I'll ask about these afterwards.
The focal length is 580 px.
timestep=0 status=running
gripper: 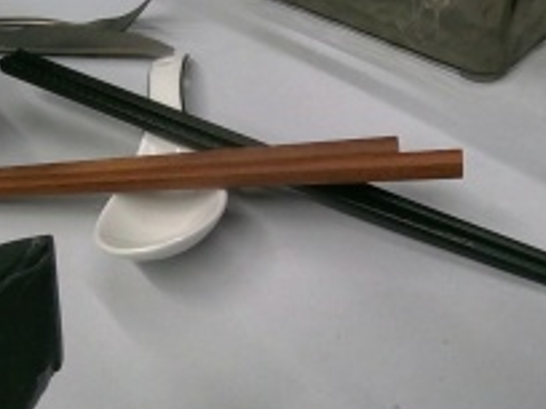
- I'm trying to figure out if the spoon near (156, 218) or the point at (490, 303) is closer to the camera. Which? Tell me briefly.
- The closer one is the point at (490, 303).
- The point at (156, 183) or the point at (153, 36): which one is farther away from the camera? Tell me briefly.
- The more distant is the point at (153, 36).
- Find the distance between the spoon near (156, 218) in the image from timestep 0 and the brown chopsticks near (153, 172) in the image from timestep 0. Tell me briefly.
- My estimate is 0.015 metres.
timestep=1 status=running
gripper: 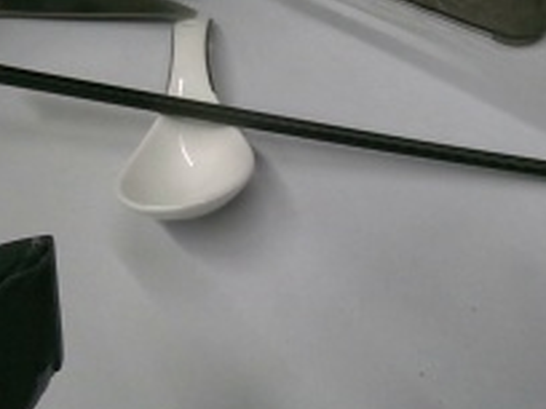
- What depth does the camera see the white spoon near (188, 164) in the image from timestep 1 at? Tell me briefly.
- I'd say 0.197 metres.
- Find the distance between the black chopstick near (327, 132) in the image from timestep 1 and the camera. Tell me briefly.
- Somewhere near 0.193 metres.
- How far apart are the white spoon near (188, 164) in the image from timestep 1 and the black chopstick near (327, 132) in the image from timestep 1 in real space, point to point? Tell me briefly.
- Close to 0.048 metres.
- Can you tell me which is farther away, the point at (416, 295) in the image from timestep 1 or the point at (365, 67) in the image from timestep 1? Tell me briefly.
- The farther one is the point at (365, 67) in the image from timestep 1.
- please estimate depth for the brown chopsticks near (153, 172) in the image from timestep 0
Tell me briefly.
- Close to 0.190 metres.
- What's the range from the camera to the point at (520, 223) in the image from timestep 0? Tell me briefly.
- 0.175 metres or so.
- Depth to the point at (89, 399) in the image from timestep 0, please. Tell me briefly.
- I'd say 0.160 metres.
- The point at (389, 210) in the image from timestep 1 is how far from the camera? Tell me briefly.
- Approximately 0.174 metres.
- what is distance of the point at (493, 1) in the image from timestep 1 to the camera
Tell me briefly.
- 0.209 metres from the camera.
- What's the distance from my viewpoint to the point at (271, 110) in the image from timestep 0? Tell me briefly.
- The depth is 0.233 metres.
